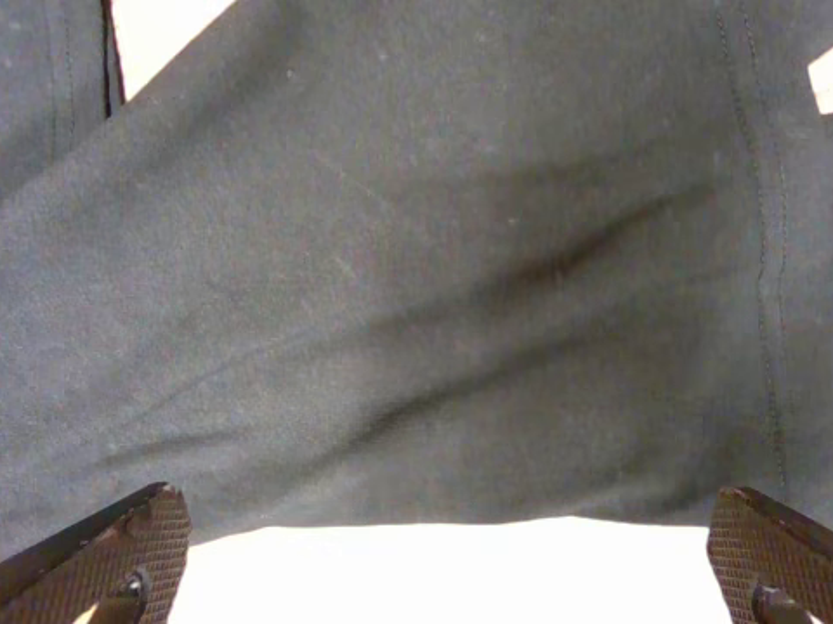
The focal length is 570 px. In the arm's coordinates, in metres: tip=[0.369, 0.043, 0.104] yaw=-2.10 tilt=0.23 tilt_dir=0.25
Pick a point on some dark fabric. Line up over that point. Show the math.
Dark fabric: at (436, 274)
Going straight down, the gripper lands at: (500, 325)
Gap right in the picture ≈ -0.024 m
Gap up in the picture ≈ 0.017 m
Picture right, in the arm's axes = (cos(yaw), sin(yaw)) = (cos(-2.10), sin(-2.10)) = (-0.505, -0.863)
Picture up, in the arm's axes = (-sin(yaw), cos(yaw)) = (0.863, -0.505)
Move = gap right × picture right + gap up × picture up = -0.024 × (-0.505, -0.863) + 0.017 × (0.863, -0.505) = (0.027, 0.012) m
Goal = tip + move = (0.369, 0.043) + (0.027, 0.012) = (0.396, 0.055) m
Distance to move = √(0.027² + 0.012²) = 0.030 m
Already lined up (within 0.02 m)? 0.030 ≥ 0.02, so no
